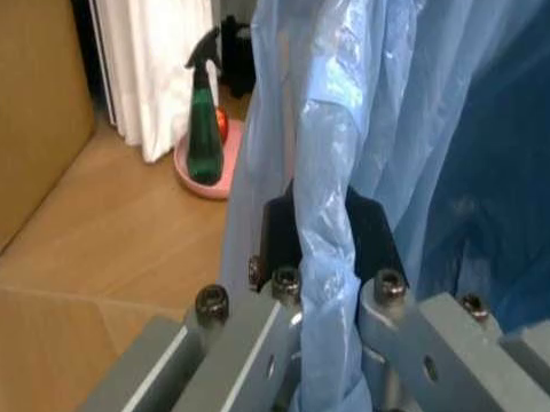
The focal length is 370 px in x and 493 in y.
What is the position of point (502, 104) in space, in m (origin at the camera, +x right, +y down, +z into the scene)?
(0.127, -0.042, 0.203)

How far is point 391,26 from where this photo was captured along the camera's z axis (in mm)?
118

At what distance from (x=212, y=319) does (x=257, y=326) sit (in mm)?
18

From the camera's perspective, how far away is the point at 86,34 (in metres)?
0.85

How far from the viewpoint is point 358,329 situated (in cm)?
9.7

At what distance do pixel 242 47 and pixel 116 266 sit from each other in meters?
0.63

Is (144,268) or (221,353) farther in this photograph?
(144,268)

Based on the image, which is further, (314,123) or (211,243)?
(211,243)

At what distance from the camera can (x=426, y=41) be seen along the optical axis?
0.15m

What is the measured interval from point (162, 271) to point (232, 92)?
0.53 meters

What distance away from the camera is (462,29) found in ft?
0.50

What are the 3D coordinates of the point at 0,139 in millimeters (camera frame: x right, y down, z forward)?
(-460, -85, 637)

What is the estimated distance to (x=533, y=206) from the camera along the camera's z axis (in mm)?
224

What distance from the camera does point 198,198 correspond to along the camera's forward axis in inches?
30.83

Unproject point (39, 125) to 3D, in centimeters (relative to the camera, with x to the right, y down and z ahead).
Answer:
(-44.7, -11.6, 71.9)

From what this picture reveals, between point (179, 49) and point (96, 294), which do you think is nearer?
point (96, 294)

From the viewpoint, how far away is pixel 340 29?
0.311ft

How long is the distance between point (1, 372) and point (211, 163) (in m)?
0.42

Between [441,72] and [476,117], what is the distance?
2.67 inches

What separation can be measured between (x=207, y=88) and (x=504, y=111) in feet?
1.97

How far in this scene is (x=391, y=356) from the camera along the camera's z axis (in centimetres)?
9.1

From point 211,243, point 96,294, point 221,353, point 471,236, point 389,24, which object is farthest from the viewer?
point 211,243

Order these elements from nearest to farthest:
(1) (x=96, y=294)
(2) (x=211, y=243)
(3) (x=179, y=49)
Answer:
(1) (x=96, y=294)
(2) (x=211, y=243)
(3) (x=179, y=49)
